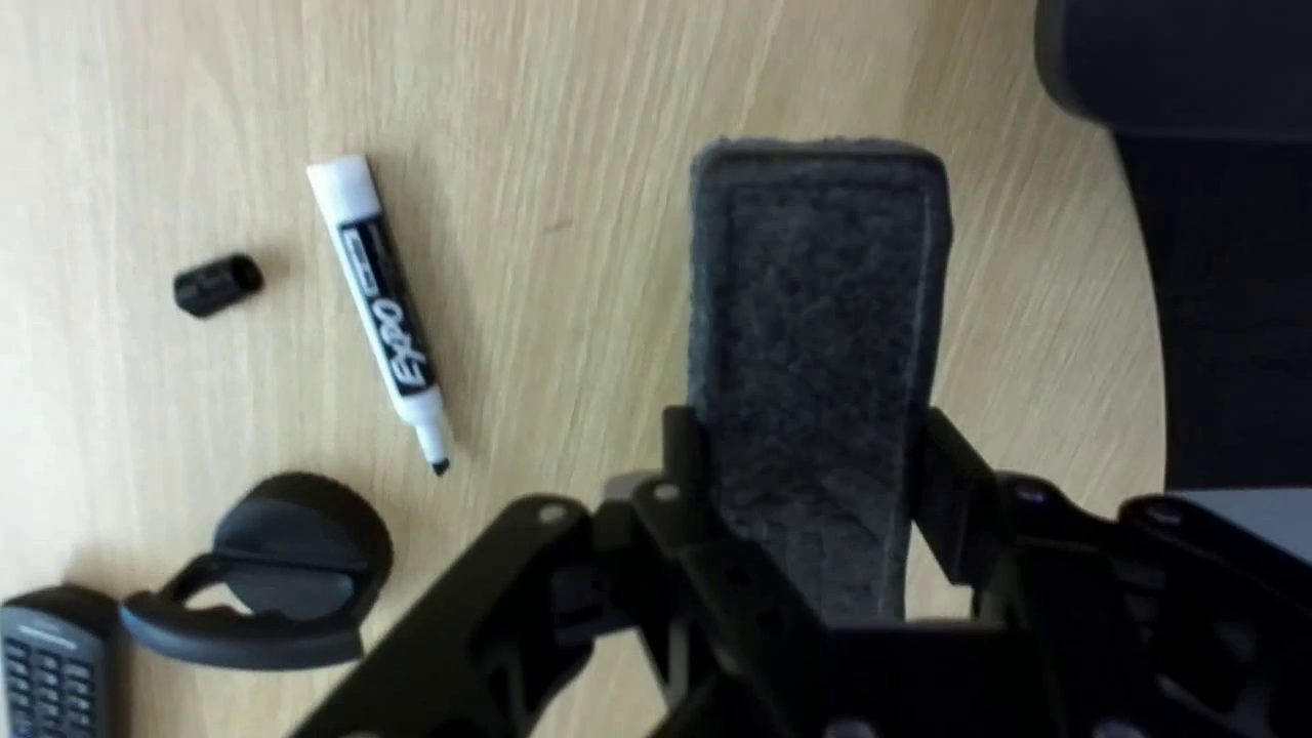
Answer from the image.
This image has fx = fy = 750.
Relative to the camera, the small black cap at (x=211, y=285) sits at a depth of 26 cm.
From the look of it, the marker is 24 cm from the camera.
A string stretched from the marker at (x=339, y=177) to the small black cap at (x=211, y=285) would measure 7 cm.
